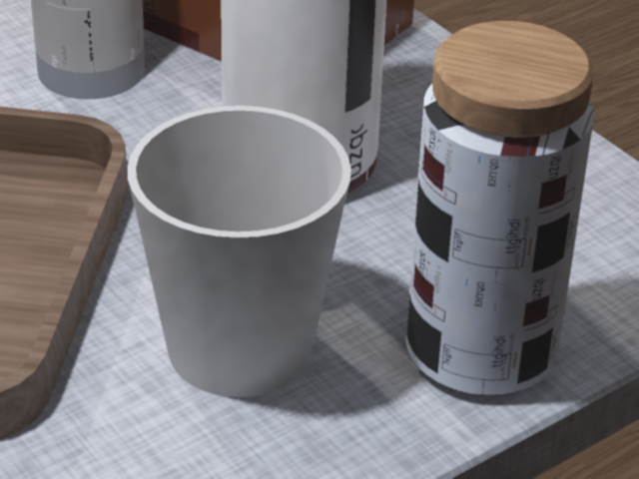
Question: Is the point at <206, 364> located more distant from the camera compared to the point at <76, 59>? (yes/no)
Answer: No

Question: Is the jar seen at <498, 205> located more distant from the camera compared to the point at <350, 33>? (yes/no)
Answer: No

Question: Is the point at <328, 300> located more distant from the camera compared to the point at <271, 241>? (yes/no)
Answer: Yes

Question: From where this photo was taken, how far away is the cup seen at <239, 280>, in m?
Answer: Approximately 0.613 m

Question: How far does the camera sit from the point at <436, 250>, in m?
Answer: Approximately 0.627 m

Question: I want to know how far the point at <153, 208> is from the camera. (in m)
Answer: Approximately 0.609 m

